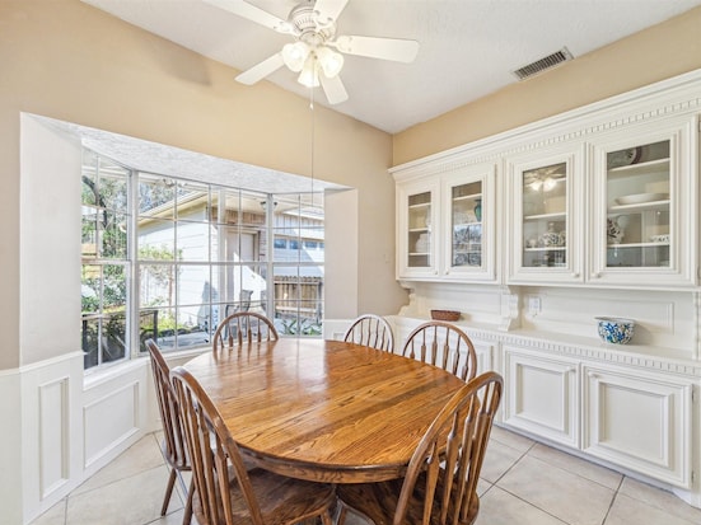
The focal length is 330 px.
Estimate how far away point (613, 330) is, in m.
2.25
